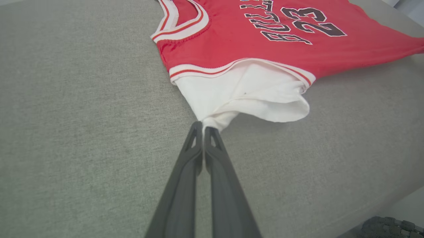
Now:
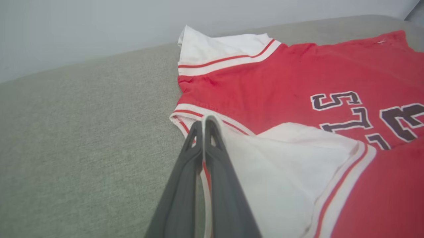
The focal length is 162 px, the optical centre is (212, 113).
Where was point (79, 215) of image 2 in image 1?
[102, 52]
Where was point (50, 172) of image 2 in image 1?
[82, 35]
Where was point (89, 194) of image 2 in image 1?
[108, 44]
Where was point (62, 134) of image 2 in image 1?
[89, 20]
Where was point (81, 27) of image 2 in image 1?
out of view
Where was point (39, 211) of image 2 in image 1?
[75, 50]
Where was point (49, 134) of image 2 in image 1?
[79, 19]
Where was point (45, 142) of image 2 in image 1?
[77, 22]
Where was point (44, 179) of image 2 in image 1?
[77, 38]
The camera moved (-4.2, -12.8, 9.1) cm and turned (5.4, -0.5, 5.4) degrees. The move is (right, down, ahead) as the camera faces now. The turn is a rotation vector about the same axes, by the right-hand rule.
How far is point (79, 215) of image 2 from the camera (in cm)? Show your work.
In image 1: (102, 52)
Lens distortion: too large to triangulate
Depth by eye ≈ 12.2 cm
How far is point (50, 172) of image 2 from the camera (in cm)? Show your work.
In image 1: (82, 35)
Lens distortion: too large to triangulate
Depth by eye ≈ 14.2 cm
